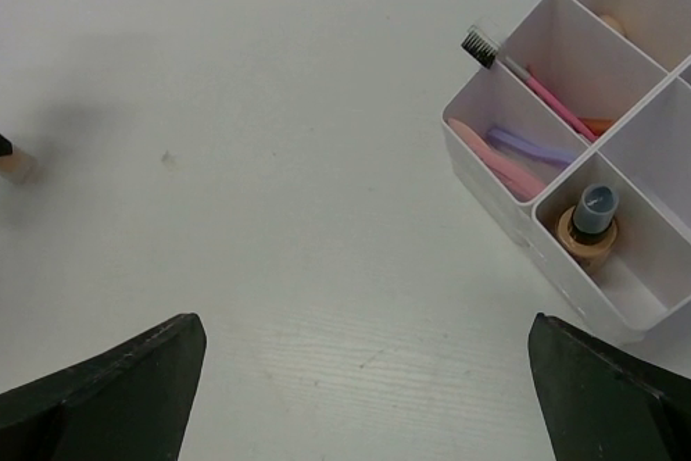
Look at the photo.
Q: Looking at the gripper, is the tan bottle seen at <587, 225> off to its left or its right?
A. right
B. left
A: A.
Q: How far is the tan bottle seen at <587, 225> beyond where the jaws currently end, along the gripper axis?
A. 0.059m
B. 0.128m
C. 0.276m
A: B.
